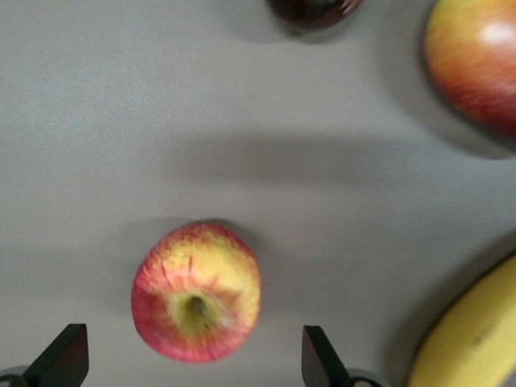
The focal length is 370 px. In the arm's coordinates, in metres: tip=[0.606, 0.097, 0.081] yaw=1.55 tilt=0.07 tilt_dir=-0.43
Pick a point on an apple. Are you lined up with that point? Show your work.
Apple: pixel (196, 291)
Spot straight below the gripper: (199, 319)
Offset right in the picture ≈ 0.000 m
Offset up in the picture ≈ 0.017 m
Picture right, in the arm's axes = (cos(yaw), sin(yaw)) = (cos(1.55), sin(1.55)) = (0.021, 1.000)
Picture up, in the arm's axes = (-sin(yaw), cos(yaw)) = (-1.000, 0.021)
Move = offset right * picture right + offset up * picture up = 0.000 * (0.021, 1.000) + 0.017 * (-1.000, 0.021) = (-0.017, 0.000) m
New position = tip + move = (0.606, 0.097) + (-0.017, 0.000) = (0.589, 0.097) m
Distance to move = sqrt((-0.017)^2 + 0.000^2) = 0.017 m
Lined up (within 0.02 m)? 0.017 < 0.02, so yes
